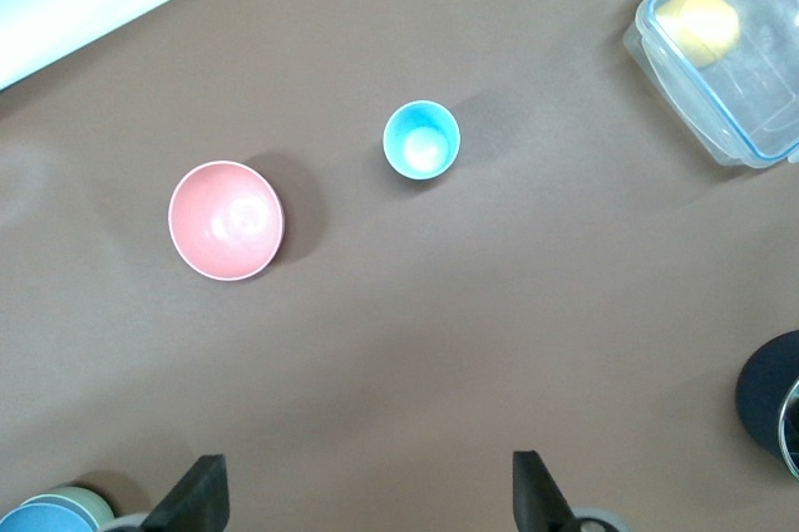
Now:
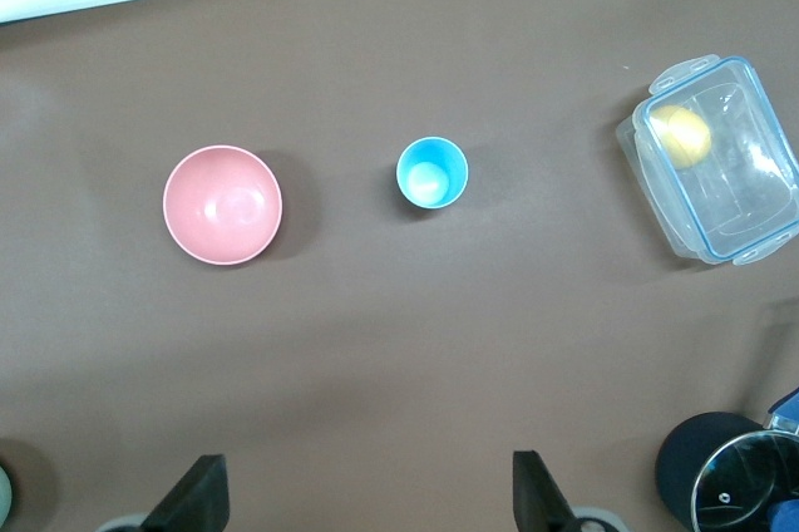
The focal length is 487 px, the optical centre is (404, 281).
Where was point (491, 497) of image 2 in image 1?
[557, 458]
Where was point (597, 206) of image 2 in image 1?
[616, 131]
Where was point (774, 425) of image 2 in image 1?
out of view
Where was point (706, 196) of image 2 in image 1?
[743, 90]
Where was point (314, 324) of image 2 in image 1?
[343, 317]
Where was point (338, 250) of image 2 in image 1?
[349, 239]
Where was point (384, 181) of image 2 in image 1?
[381, 158]
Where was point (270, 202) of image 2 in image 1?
[270, 207]
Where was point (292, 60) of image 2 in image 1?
[261, 56]
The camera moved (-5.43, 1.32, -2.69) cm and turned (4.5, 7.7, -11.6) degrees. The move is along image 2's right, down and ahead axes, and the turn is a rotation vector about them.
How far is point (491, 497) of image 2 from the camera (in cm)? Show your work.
Same point in image 1: (557, 458)
Lens distortion: small
With the camera's turn undone = (557, 458) rotated by (-4.5, -7.7, 11.6) degrees = (450, 518)
Shift in x = 450 − 491 = -41 px
Pixels from centre = 450 − 404 = 46 px
Depth = (focal length × move right − pixels from centre × move ahead) ÷ shift = (487 × (-5.43) − 46 × (-2.69)) ÷ (-41) = (-2644.41 − (-123.74)) ÷ (-41) = -2520.67 ÷ (-41) = 61.5 cm
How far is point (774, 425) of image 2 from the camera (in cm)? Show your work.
Same point in image 1: out of view, so can't triangulate
Depth by eye ≈ 56.2 cm
